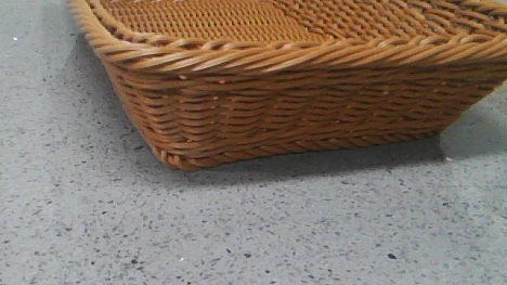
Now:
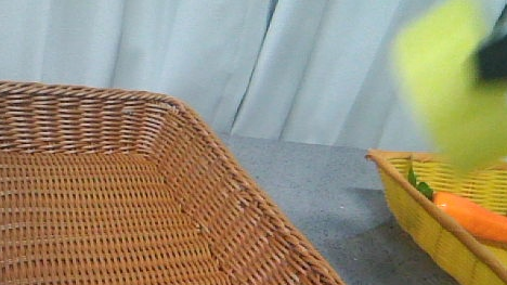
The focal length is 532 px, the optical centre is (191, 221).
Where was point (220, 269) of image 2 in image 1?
hidden
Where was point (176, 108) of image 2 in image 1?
out of view
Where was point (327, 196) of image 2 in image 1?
hidden
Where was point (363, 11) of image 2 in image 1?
out of view
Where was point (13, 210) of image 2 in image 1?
hidden
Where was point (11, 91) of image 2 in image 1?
out of view
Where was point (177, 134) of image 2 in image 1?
out of view
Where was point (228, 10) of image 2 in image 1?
out of view
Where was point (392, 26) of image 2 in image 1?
out of view
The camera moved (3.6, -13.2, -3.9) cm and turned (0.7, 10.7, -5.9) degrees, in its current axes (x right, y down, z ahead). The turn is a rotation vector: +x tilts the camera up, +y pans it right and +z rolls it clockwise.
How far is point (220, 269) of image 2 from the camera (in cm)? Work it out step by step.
In image 1: hidden, so can't triangulate
Estimated depth ~ 42.9 cm
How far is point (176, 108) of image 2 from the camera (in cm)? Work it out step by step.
In image 1: out of view, so can't triangulate
Estimated depth ~ 54.2 cm
